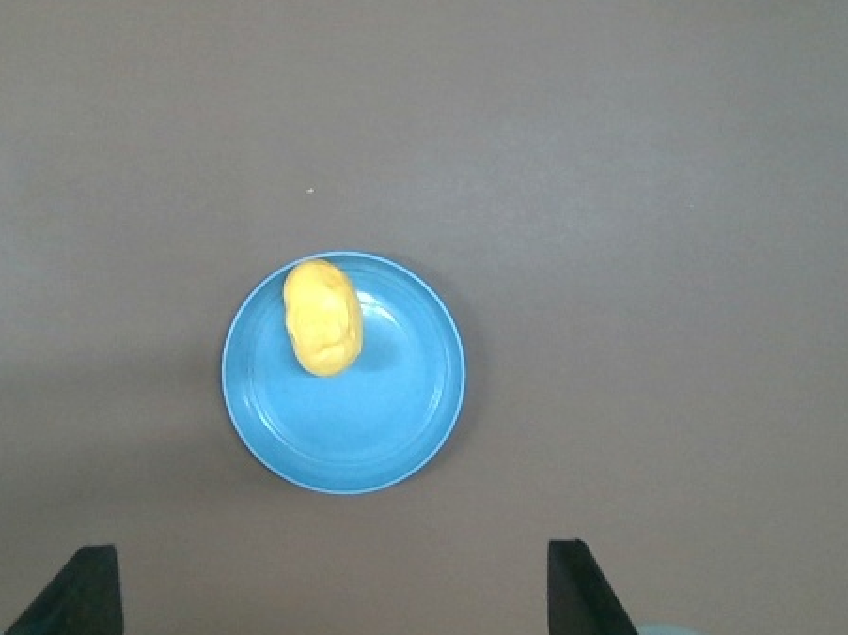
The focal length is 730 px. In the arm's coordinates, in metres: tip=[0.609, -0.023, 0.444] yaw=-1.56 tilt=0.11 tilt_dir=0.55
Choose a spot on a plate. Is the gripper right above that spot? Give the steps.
Plate: pixel (378, 421)
Where the gripper would land: (396, 352)
Gap right in the image ≈ -0.016 m
Gap up in the image ≈ -0.057 m
Image right, in the arm's axes = (cos(yaw), sin(yaw)) = (cos(-1.56), sin(-1.56)) = (0.011, -1.000)
Image up, in the arm's axes = (-sin(yaw), cos(yaw)) = (1.000, 0.011)
Move = gap right * image right + gap up * image up = -0.016 * (0.011, -1.000) + (-0.057) * (1.000, 0.011) = (-0.057, 0.015) m
New position = tip + move = (0.609, -0.023) + (-0.057, 0.015) = (0.552, -0.008) m
Length of the move = sqrt((-0.057)^2 + 0.015^2) = 0.059 m
Lined up (within 0.02 m)? 0.059 >= 0.02, so no
